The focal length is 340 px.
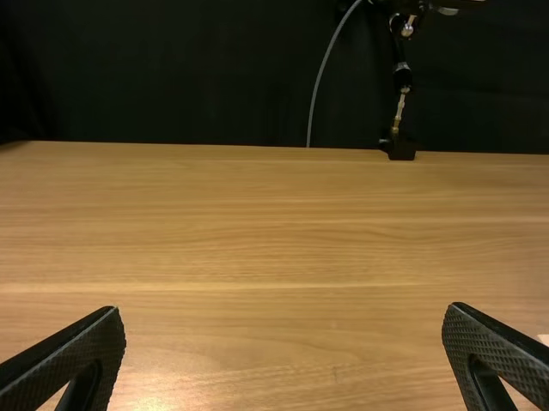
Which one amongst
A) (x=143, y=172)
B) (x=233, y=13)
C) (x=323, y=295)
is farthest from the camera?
(x=233, y=13)

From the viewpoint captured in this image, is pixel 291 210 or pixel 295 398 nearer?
pixel 295 398

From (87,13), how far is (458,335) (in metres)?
0.672

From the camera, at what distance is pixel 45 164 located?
1.665 feet

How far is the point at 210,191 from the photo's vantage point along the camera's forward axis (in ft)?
1.506

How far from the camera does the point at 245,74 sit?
1.993ft

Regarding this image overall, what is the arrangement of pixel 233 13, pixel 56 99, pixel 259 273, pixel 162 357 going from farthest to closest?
pixel 56 99, pixel 233 13, pixel 259 273, pixel 162 357

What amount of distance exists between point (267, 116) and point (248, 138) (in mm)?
58

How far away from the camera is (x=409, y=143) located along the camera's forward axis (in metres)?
0.580

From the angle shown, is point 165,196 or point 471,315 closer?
point 471,315

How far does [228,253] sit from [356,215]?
0.173 meters

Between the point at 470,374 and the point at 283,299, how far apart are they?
0.235m

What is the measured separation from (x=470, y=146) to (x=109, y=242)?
0.723 metres

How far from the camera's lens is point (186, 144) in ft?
1.981

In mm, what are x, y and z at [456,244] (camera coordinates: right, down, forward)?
(209, 45, 381)

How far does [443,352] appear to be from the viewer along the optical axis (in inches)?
10.14

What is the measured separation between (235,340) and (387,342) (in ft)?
0.391

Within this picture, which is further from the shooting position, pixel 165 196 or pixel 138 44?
pixel 138 44

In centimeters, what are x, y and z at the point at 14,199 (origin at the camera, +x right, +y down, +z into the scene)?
(-32.4, -0.7, 41.7)

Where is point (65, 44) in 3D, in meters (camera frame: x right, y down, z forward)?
(-0.350, -0.271, 0.559)

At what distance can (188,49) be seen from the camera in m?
0.579

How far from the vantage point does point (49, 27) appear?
1.791ft

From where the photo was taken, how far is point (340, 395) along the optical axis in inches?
8.85
